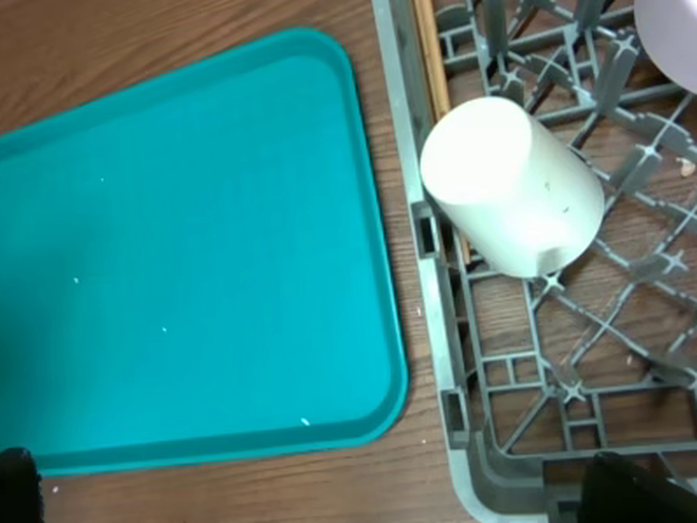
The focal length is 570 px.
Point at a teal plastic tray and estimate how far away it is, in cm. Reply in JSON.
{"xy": [176, 326], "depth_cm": 45.0}
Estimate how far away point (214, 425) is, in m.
0.433
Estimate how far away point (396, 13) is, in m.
0.313
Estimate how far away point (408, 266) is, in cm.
38.9
